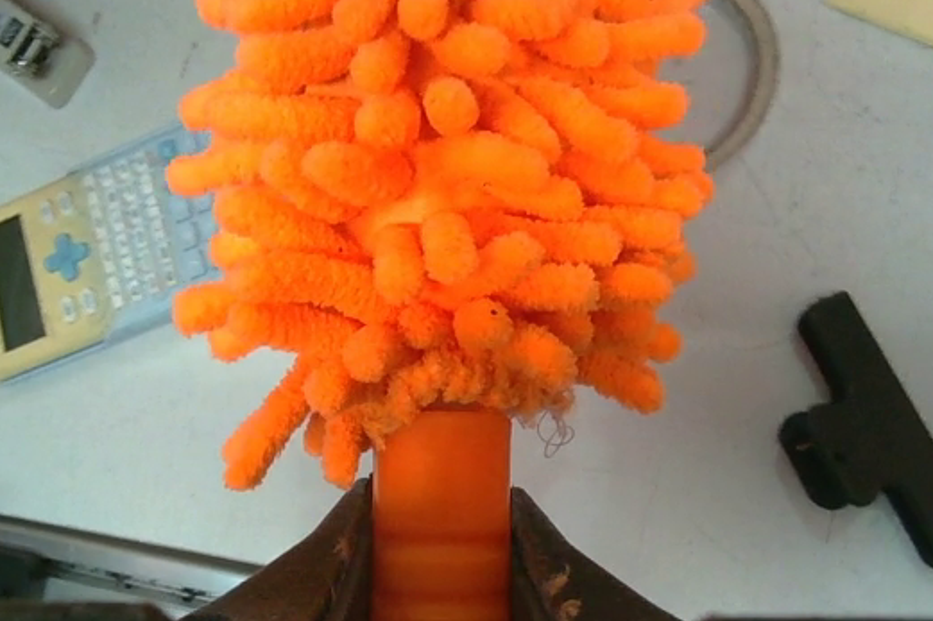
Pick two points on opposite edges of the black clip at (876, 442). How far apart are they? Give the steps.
Physical size ≈ 4.3 cm
Endpoints: (804, 484), (919, 418)
Apparent size = √((919 - 804)² + (484 - 418)²) = 133 px
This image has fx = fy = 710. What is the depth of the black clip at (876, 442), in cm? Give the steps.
Depth = focal length · physical size / apparent size = 710 · 4.3 / 133 = 23.0 cm
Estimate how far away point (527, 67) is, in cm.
11.3
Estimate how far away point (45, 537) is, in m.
0.314
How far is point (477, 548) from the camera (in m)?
0.116
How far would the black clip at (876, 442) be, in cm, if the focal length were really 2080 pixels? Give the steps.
Depth = focal length · physical size / apparent size = 2080 · 4.3 / 133 = 67.2 cm
